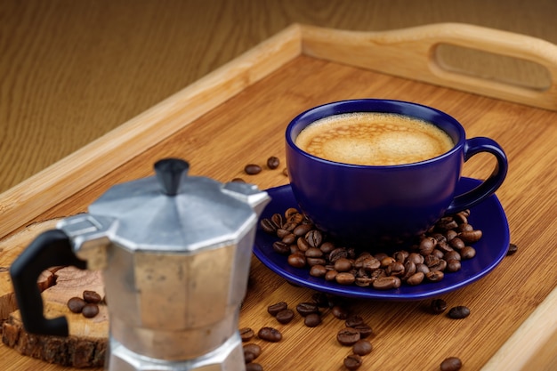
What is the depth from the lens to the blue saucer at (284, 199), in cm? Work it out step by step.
Edge pixels: (253, 247), (509, 236)
True span across the line of sight ≈ 14.2 cm
Apparent span = √((509 − 253)² + (247 − 236)²) = 256 px
Focal length ≈ 1470 px
Distance = focal length × true span ÷ apparent span = 1470 × 14.2 ÷ 256 = 81.5 cm
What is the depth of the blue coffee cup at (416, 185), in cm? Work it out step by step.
Edge pixels: (286, 167), (507, 167)
True span across the line of sight ≈ 11.9 cm
Apparent span = 507 − 286 = 221 px
Distance = focal length × true span ÷ apparent span = 1470 × 11.9 ÷ 221 = 79.2 cm
